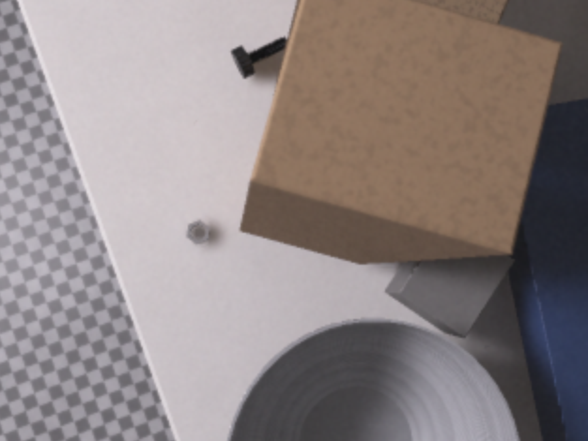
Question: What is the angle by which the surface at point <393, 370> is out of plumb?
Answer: 49°.

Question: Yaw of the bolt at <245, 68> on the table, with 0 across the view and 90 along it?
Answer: 27°.

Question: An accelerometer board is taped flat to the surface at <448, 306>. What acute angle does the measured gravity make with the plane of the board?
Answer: 90°.

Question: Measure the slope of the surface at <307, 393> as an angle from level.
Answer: 38°.

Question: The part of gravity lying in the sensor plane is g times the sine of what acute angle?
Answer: 5°.

